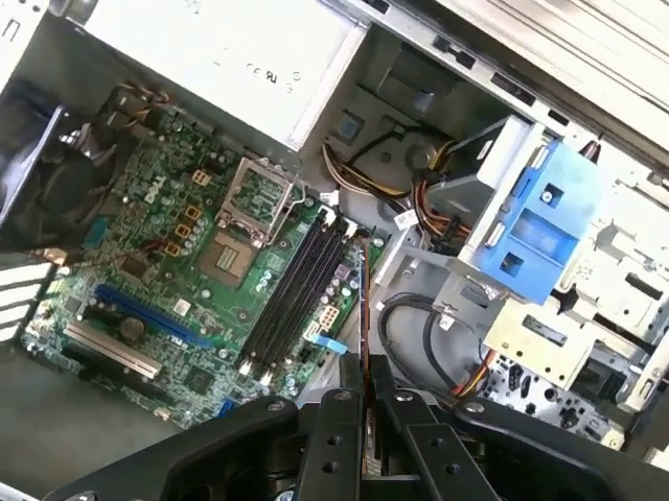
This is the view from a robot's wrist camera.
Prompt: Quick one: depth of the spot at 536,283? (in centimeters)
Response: Its depth is about 22.6 centimeters.

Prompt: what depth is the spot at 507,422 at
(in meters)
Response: It's 0.101 meters away.

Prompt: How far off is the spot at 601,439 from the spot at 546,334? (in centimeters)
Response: Approximately 7.4 centimeters.

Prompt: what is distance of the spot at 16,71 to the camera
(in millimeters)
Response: Approximately 201 millimeters.

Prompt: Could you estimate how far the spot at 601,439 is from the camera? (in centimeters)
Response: It's 24.4 centimeters away.

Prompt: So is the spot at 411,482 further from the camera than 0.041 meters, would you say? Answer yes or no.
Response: yes

